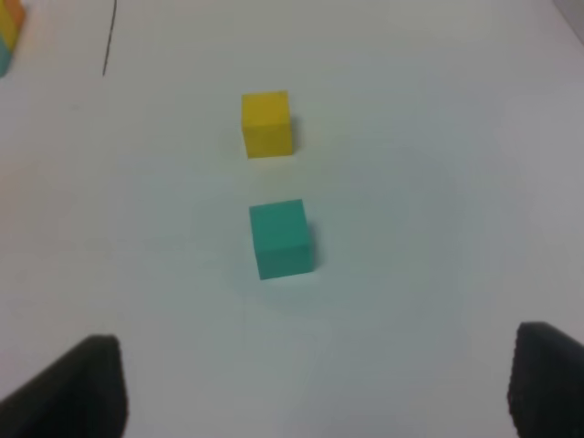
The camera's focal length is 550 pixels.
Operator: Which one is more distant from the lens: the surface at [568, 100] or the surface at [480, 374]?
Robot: The surface at [568, 100].
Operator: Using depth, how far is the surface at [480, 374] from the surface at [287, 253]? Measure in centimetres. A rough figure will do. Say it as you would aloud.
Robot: Fifteen centimetres.
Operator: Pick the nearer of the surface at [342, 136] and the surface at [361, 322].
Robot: The surface at [361, 322].
